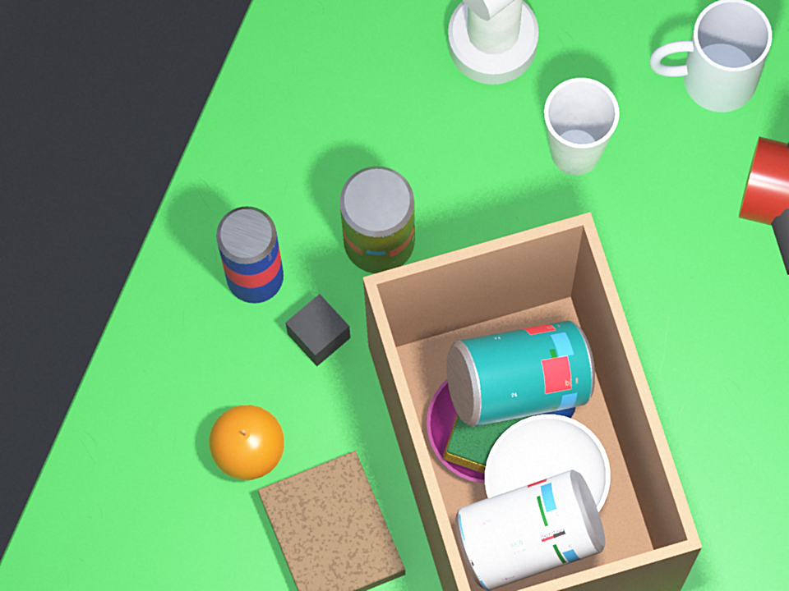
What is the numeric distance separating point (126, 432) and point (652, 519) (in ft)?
1.585

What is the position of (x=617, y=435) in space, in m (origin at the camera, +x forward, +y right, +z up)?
(2.504, 0.201, -0.126)

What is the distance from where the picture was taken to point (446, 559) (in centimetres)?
229.9

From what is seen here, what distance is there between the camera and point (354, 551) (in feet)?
8.082

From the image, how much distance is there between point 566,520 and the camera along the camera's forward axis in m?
2.303

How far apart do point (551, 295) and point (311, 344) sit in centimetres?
22.3

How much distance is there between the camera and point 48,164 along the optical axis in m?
3.356

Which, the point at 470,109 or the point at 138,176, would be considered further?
the point at 138,176

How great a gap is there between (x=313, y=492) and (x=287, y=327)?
0.505ft

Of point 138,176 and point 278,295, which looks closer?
point 278,295

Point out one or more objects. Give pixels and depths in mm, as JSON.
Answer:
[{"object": "cup", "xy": [579, 124], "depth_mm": 2584}, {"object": "block", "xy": [318, 330], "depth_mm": 2506}]

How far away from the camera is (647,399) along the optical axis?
2.301 m

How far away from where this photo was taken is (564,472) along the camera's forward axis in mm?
2335

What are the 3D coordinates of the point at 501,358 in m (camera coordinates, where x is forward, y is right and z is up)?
(2.331, 0.090, -0.053)

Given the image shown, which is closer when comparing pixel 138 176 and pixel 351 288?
pixel 351 288

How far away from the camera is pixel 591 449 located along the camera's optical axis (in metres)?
2.407

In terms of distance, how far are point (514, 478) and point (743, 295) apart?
0.977ft

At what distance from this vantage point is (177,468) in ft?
8.248
